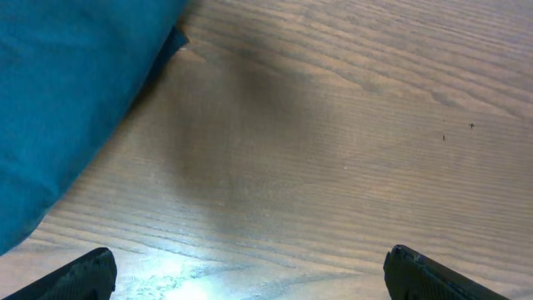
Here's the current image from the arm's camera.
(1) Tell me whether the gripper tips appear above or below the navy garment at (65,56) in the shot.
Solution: below
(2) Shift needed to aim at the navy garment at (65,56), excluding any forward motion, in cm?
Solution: left: 11.7; up: 5.2
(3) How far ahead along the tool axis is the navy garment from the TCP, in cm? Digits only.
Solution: 12.0
